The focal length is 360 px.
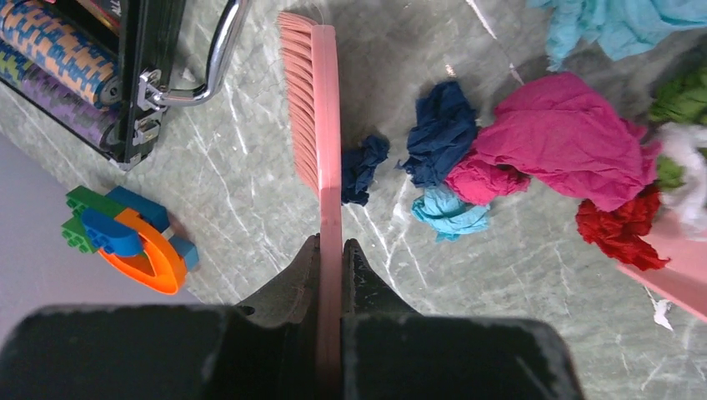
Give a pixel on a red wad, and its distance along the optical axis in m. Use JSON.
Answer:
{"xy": [621, 233], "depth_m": 0.176}

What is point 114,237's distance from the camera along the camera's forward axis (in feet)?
1.166

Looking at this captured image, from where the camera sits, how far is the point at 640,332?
248mm

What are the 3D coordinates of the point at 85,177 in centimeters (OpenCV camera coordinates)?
(-31.5, -3.0, 42.0)

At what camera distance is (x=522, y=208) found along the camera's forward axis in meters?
0.222

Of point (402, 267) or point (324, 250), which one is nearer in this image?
point (324, 250)

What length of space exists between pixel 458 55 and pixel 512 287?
0.176m

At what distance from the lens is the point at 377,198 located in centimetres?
26.4

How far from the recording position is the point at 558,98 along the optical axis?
15.2 cm

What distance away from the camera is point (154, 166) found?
0.349 metres

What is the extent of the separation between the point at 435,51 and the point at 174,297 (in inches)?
20.36

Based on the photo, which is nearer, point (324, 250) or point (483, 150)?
point (324, 250)

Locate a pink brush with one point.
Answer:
(328, 133)

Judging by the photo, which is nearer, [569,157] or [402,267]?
[569,157]

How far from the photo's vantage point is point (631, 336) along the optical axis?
0.832 feet

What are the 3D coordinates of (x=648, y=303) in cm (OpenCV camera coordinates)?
(19.2, 6.6, 23.0)

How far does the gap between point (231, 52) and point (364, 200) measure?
0.429 ft

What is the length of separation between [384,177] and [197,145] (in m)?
0.167

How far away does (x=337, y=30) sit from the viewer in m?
0.196
